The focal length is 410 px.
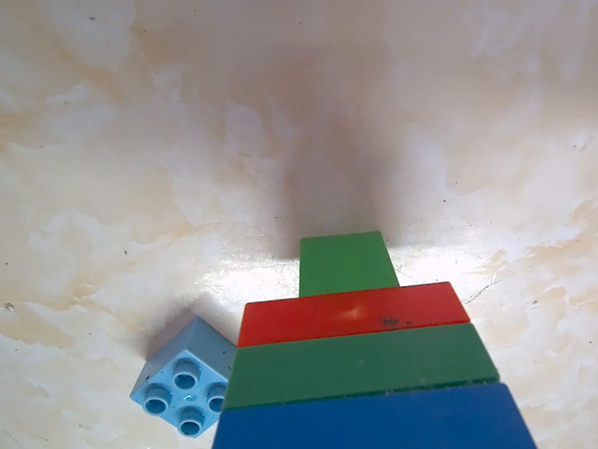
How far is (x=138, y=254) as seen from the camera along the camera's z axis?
6.38 inches

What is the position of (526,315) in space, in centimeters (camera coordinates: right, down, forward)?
(10.6, 3.9, 17.3)

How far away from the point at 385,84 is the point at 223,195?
6.7 cm

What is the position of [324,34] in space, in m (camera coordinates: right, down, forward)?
(0.009, -0.056, 0.134)

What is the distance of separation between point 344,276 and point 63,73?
10.3 centimetres

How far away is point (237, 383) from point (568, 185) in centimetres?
14.3

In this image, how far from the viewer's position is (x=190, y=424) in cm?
16.9

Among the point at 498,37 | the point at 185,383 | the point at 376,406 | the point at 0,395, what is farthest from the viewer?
the point at 0,395

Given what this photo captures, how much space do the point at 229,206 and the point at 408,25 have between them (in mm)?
84

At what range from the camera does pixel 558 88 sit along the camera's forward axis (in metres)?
0.138

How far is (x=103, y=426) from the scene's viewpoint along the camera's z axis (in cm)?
19.3

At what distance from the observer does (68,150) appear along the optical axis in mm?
149

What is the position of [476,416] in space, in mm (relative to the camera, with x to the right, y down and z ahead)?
(37, 37, 77)

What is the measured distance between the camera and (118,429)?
7.65 inches

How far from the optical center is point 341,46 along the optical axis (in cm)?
13.5

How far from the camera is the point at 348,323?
0.358ft

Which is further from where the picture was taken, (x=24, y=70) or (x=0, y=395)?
(x=0, y=395)

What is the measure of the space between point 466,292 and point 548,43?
94 millimetres

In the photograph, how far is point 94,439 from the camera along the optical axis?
0.643 feet

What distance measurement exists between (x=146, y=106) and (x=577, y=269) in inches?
7.14

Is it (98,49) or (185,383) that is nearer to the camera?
(98,49)

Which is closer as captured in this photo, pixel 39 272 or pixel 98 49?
pixel 98 49

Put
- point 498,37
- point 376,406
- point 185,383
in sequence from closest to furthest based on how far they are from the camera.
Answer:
point 376,406 → point 498,37 → point 185,383
